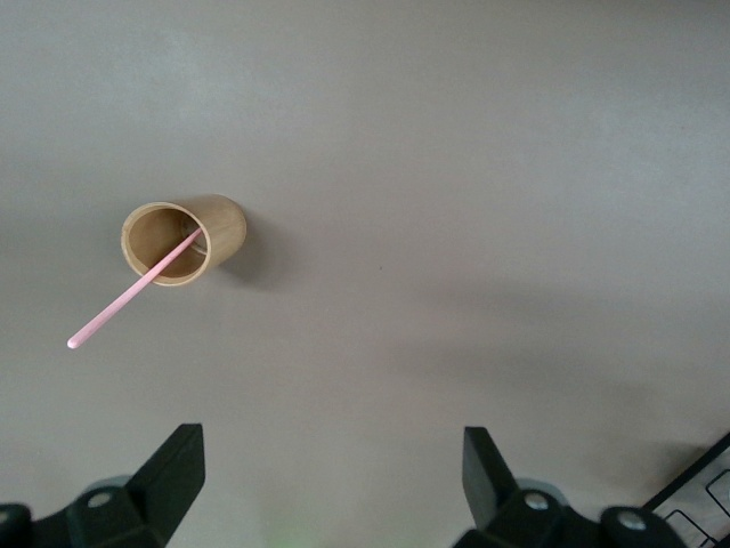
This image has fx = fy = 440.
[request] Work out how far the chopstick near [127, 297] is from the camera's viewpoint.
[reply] around 16 in
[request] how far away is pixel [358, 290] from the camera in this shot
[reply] around 22 in
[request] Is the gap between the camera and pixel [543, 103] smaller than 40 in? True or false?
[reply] true
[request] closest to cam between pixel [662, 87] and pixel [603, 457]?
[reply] pixel [662, 87]
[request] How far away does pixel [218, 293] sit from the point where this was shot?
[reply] around 22 in
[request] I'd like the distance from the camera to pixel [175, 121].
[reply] around 20 in
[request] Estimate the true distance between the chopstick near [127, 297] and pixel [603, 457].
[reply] around 25 in
